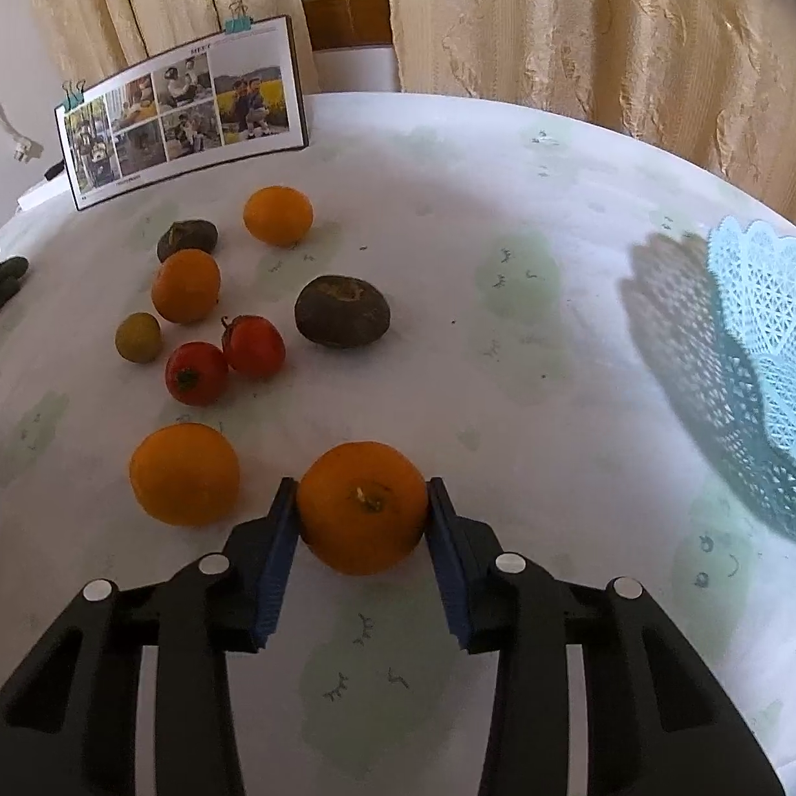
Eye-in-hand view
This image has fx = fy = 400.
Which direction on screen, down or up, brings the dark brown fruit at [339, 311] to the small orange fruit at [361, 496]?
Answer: down
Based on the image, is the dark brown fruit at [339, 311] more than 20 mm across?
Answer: yes
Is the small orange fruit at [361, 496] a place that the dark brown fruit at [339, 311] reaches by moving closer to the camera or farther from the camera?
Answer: closer
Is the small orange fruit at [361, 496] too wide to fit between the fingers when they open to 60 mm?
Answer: no
